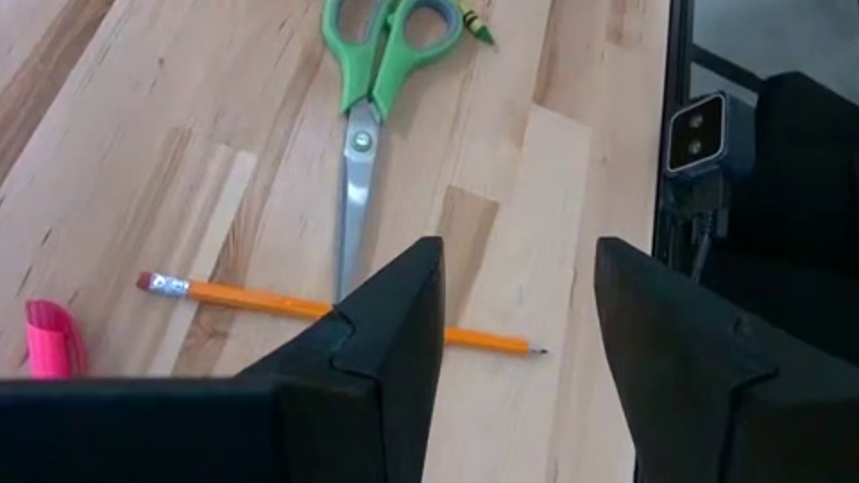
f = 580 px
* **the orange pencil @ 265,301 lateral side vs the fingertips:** Left
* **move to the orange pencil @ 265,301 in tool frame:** 10.2 cm to the left, 8.6 cm down and 12.0 cm forward
